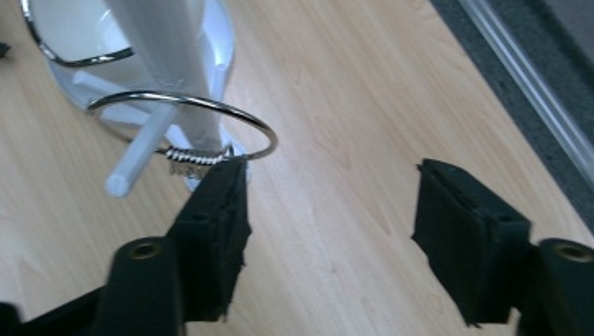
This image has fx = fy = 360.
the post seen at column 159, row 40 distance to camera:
10.1 cm
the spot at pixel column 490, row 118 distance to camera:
37.6 cm
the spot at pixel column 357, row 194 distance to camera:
33.8 cm
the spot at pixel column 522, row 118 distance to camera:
111.4 cm
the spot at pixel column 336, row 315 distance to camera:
31.0 cm
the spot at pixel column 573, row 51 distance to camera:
120.4 cm
